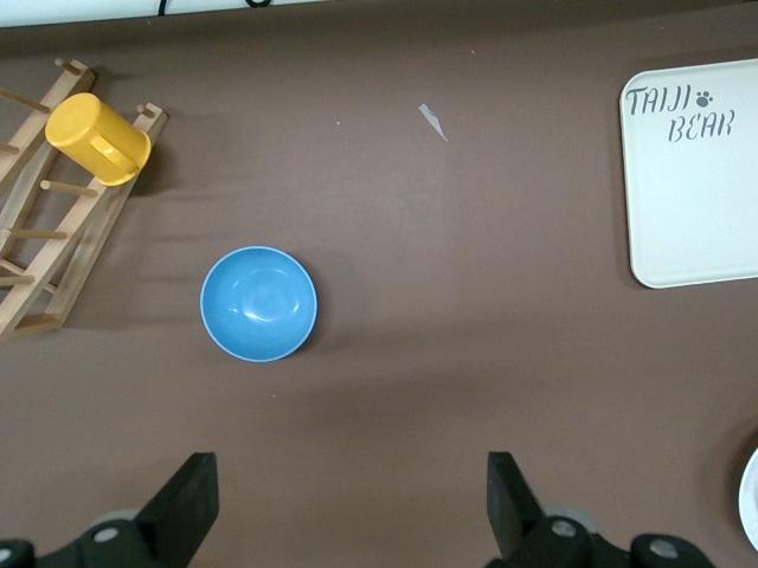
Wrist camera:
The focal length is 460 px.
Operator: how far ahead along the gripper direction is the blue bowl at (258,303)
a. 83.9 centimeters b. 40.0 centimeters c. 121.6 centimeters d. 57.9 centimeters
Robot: b.
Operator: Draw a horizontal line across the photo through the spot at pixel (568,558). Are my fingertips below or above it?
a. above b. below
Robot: a.
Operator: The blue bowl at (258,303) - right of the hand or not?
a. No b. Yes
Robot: a.
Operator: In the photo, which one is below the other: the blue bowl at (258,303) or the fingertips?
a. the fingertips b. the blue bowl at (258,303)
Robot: a.
